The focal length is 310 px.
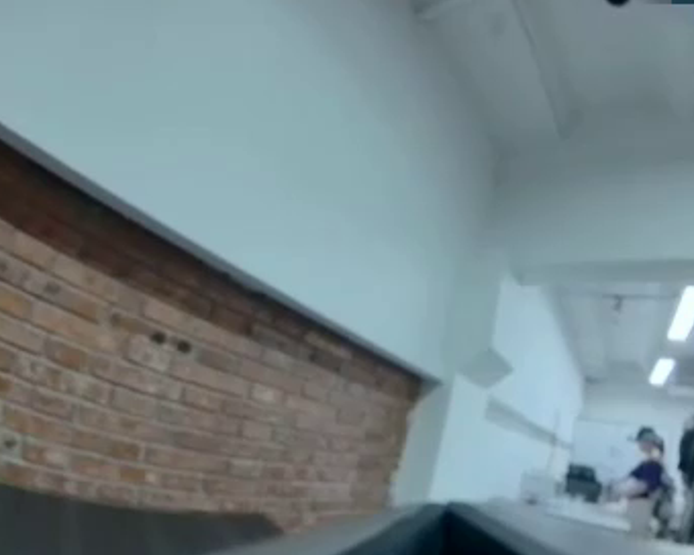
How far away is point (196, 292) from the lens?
0.843 m

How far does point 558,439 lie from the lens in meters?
2.593

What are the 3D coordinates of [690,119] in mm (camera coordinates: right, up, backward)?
(1867, 1127, -1098)

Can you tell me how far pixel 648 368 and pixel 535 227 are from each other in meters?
4.377

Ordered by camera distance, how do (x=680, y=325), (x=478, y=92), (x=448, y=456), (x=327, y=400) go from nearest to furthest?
(x=327, y=400) → (x=448, y=456) → (x=478, y=92) → (x=680, y=325)

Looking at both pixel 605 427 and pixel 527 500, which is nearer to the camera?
pixel 527 500

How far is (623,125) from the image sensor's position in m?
1.409

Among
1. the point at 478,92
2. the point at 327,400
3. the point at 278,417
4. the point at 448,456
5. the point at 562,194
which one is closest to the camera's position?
the point at 278,417

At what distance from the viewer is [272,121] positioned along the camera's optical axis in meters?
0.901

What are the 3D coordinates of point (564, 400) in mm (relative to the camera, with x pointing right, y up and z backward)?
(2593, -1431, -2908)

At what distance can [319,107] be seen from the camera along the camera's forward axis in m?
1.015

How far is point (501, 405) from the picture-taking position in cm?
172.7

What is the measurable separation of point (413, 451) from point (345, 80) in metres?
1.514

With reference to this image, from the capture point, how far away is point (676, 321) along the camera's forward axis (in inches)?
75.58

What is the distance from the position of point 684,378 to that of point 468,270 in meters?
4.945

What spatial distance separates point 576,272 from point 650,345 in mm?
3428

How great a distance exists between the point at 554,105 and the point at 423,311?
5.037ft

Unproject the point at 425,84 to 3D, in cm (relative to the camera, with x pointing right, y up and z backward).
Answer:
(32.7, 96.3, -144.8)

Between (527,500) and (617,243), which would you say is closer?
(617,243)

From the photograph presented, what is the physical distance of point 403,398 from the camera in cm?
129.5

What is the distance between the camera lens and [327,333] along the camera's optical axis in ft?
3.579

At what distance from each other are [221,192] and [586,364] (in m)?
5.242

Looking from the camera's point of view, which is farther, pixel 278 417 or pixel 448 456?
pixel 448 456
